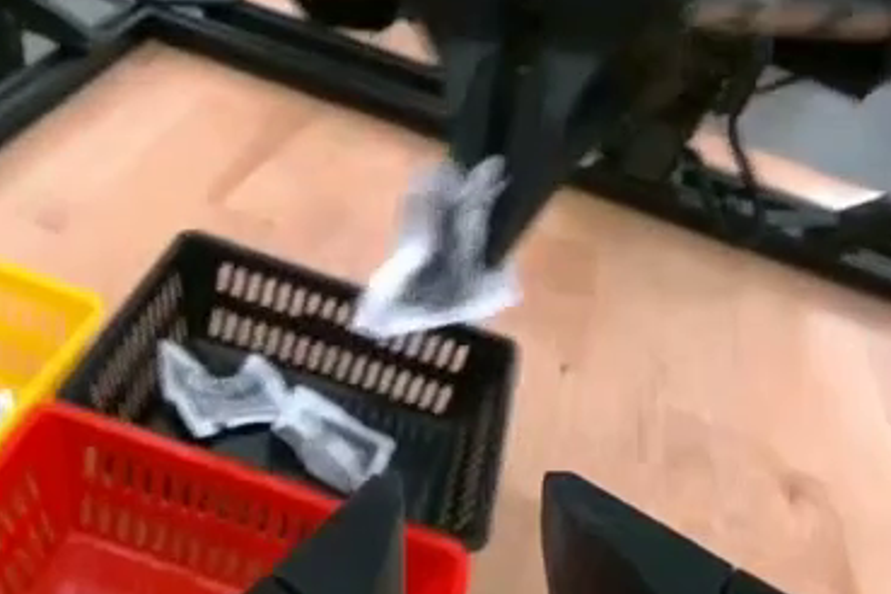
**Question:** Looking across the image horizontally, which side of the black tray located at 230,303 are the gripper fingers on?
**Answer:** right

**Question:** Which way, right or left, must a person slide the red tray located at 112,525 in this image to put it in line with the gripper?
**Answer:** right

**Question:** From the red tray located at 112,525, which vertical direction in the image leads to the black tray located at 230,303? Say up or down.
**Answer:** up

